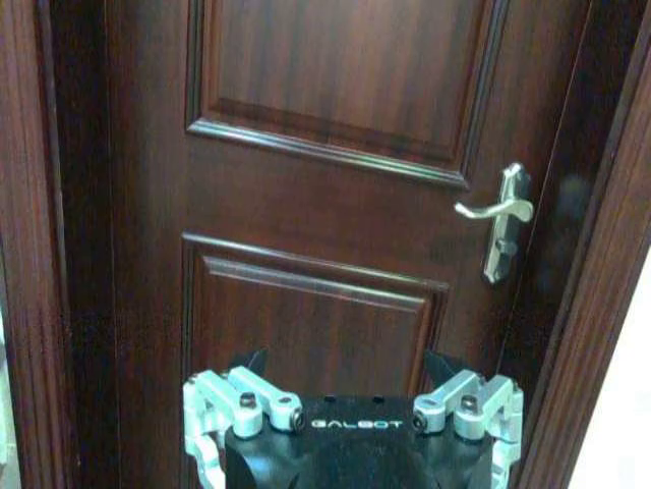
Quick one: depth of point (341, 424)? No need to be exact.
0.15 m
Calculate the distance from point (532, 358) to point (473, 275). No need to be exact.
0.13 m
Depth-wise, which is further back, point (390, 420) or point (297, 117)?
Point (297, 117)
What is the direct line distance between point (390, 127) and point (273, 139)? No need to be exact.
0.18 m
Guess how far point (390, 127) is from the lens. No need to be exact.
0.51 m
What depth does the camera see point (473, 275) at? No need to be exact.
0.56 m
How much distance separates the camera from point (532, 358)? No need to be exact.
0.51 m
